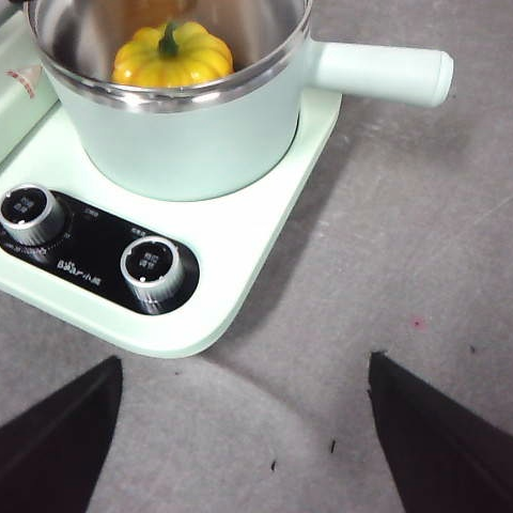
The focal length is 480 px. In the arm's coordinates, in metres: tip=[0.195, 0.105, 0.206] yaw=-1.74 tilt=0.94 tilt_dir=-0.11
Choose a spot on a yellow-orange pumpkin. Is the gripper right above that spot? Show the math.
Yellow-orange pumpkin: at (173, 56)
Going straight down, the gripper lands at: (269, 479)
Error right in the image: about -0.050 m
Error up in the image: about 0.223 m
Image right, in the arm's axes = (cos(yaw), sin(yaw)) = (cos(-1.74), sin(-1.74)) = (-0.168, -0.986)
Image up, in the arm's axes = (-sin(yaw), cos(yaw)) = (0.986, -0.168)
Move = error right * image right + error up * image up = -0.050 * (-0.168, -0.986) + 0.223 * (0.986, -0.168) = (0.228, 0.012) m
Target = tip + move = (0.195, 0.105) + (0.228, 0.012) = (0.423, 0.117) m
Distance to move = sqrt(0.228^2 + 0.012^2) = 0.228 m
Lined up (within 0.02 m)? 0.228 >= 0.02, so no
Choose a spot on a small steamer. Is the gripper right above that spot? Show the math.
Small steamer: at (204, 127)
Going straight down, the gripper lands at: (269, 479)
Error right in the image: about -0.027 m
Error up in the image: about 0.150 m
Image right, in the arm's axes = (cos(yaw), sin(yaw)) = (cos(-1.74), sin(-1.74)) = (-0.168, -0.986)
Image up, in the arm's axes = (-sin(yaw), cos(yaw)) = (0.986, -0.168)
Move = error right * image right + error up * image up = -0.027 * (-0.168, -0.986) + 0.150 * (0.986, -0.168) = (0.152, 0.001) m
Target = tip + move = (0.195, 0.105) + (0.152, 0.001) = (0.347, 0.106) m
Distance to move = sqrt(0.152^2 + 0.001^2) = 0.152 m
Lined up (within 0.02 m)? 0.152 >= 0.02, so no
